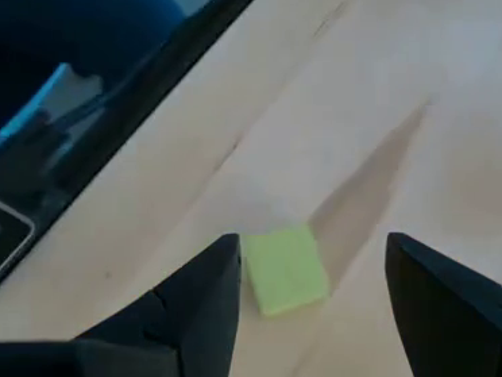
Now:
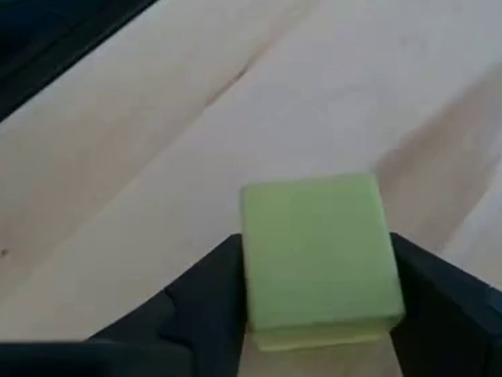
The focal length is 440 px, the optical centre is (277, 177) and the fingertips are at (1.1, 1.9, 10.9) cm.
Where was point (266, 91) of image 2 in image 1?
[253, 157]
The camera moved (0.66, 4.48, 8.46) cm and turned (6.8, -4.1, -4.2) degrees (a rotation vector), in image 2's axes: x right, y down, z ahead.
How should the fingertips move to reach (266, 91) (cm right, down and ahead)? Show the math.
In image 1: (253, 157)
Lens distortion: small
With the camera's turn undone = (253, 157) rotated by (-6.8, 4.1, 4.2) degrees = (284, 209)
Shift in y = 209 - 91 = 118 px
Pixels from centre = 209 - 177 = 32 px
Depth = (focal length · move down - pixels from centre · move ahead) / shift = (440 · 4.48 - 32 · 8.46) / 118 = (1971.2 - 270.72) / 118 = 1700.48 / 118 = 14.4 cm
Right of the camera = (x - centre x) · depth / focal length = (266 - 277) · 14.4 / 440 = -0.4 cm
Down from the camera = (y - centre y) · depth / focal length = (91 - 177) · 14.4 / 440 = -2.8 cm
Offset = (right, down, depth) - fingertips = (-0.4, -2.8, 14.4) - (1.1, 1.9, 10.9) = (-1.5, -4.7, 3.5) cm
Is that point where the fingertips would close? no
